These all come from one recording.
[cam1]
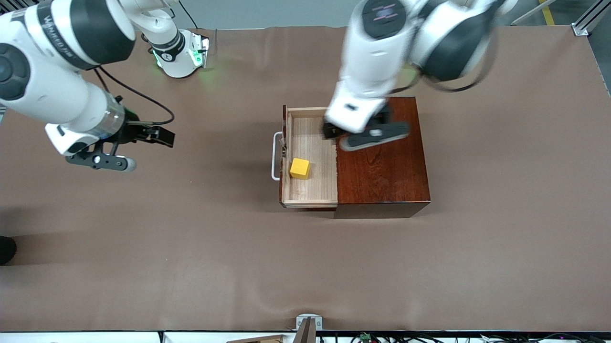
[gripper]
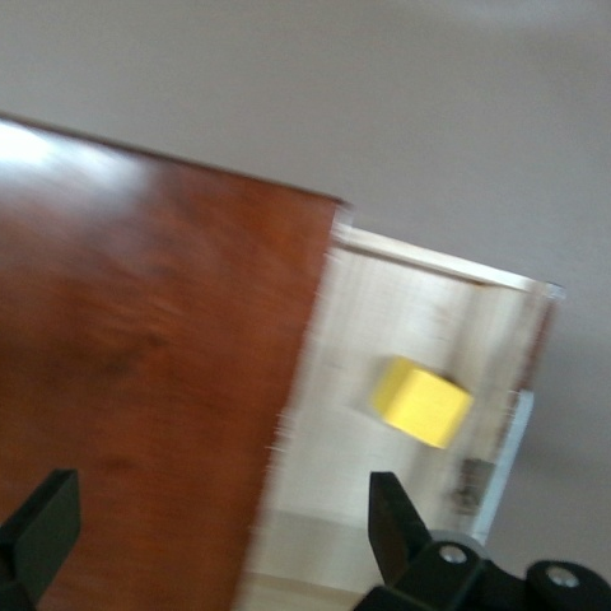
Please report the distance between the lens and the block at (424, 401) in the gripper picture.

Roughly 399 millimetres.

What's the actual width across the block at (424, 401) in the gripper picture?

Roughly 75 millimetres.

